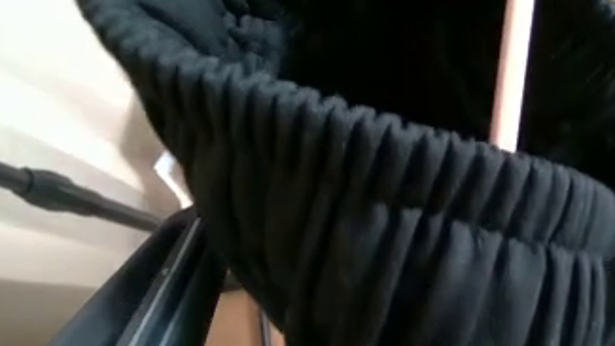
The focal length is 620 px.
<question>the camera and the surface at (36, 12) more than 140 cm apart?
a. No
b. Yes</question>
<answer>a.</answer>
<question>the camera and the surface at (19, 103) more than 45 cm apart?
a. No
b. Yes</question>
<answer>b.</answer>
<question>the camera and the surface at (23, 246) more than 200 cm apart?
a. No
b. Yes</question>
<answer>a.</answer>
